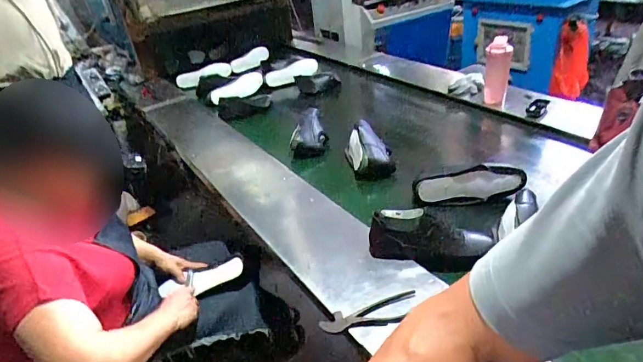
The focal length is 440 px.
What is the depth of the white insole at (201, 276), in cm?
115.6
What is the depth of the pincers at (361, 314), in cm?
85.1
